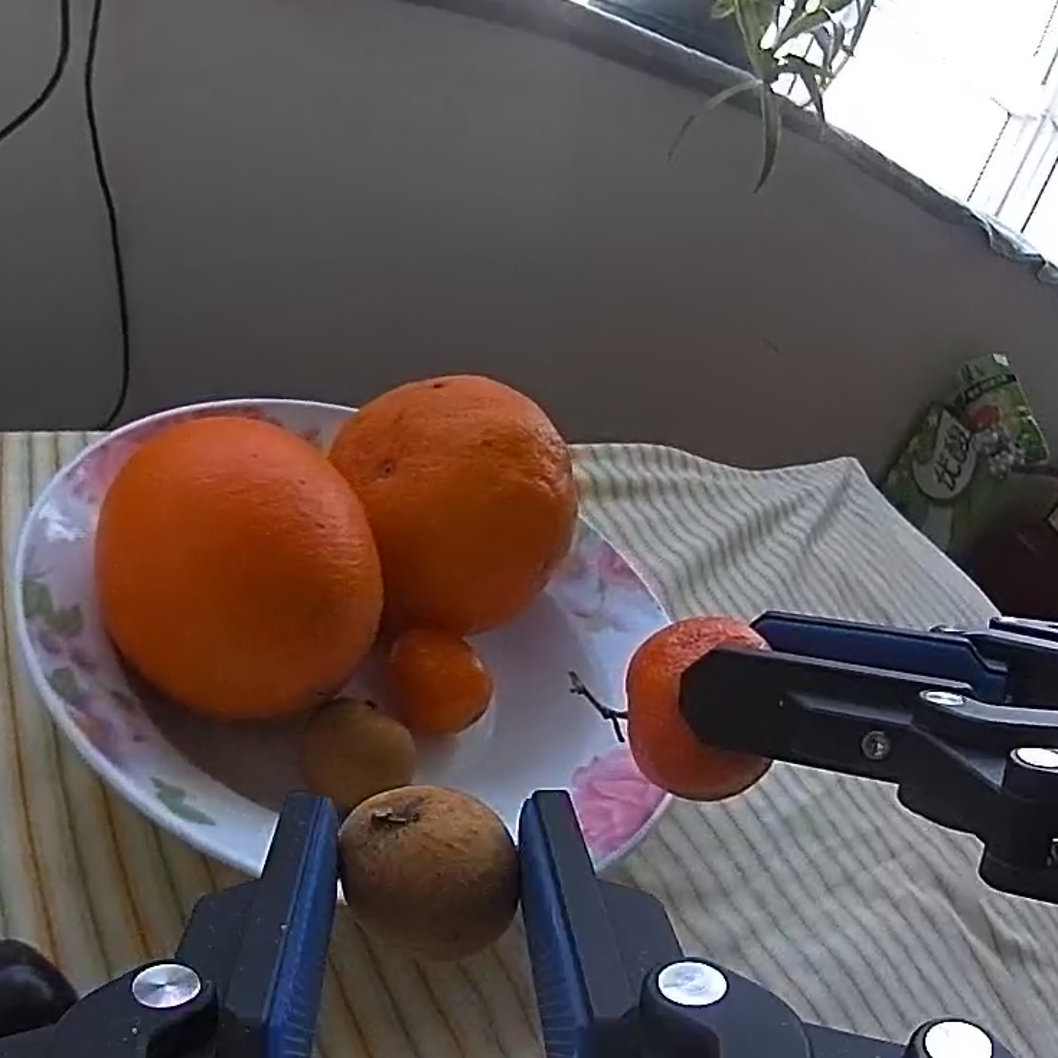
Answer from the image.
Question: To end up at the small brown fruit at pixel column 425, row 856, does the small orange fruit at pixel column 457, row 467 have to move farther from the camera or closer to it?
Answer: Closer.

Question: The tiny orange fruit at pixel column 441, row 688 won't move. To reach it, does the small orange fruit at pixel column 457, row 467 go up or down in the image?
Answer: Down.

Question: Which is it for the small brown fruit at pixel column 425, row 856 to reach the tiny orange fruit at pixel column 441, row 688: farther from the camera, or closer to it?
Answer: Farther.

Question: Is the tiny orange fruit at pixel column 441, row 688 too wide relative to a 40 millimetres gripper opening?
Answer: No.

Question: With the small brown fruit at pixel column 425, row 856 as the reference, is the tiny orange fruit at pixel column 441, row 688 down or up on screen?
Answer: Up.

